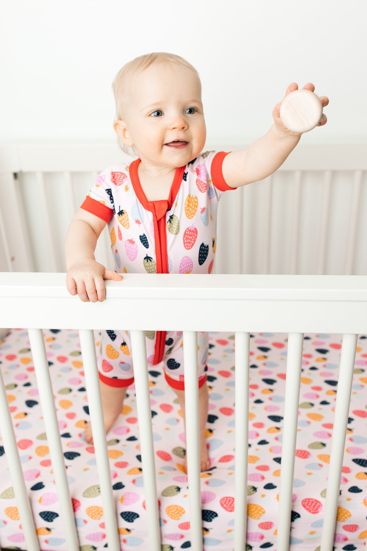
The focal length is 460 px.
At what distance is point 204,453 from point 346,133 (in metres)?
0.88

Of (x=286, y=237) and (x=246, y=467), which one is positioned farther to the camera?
(x=286, y=237)

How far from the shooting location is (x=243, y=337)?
20.4 inches

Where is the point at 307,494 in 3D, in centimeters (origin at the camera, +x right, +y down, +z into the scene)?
(18, 33, 68)

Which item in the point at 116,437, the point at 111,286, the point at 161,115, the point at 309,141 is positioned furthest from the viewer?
the point at 309,141

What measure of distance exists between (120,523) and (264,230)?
0.75 meters

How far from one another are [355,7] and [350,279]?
890mm

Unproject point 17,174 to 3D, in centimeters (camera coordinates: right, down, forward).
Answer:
(-45, -27, 123)

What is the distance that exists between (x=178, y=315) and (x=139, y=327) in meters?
0.05

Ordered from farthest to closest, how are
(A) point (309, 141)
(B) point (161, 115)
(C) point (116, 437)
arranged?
(A) point (309, 141)
(C) point (116, 437)
(B) point (161, 115)

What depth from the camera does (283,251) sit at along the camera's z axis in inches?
51.6

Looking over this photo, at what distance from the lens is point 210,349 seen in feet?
3.57

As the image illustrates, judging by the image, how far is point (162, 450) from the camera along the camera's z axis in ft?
2.61

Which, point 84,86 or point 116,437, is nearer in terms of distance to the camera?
point 116,437

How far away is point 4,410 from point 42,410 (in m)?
0.06

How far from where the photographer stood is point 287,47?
1126mm

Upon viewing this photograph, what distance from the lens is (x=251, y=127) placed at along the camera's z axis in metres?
1.21

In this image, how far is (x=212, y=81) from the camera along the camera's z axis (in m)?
1.17

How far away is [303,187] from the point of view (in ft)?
4.05

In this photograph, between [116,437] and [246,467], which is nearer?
[246,467]

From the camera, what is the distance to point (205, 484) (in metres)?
0.71

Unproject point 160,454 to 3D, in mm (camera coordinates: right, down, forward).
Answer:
(-39, 306, 786)

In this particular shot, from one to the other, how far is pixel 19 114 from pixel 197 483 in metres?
1.08
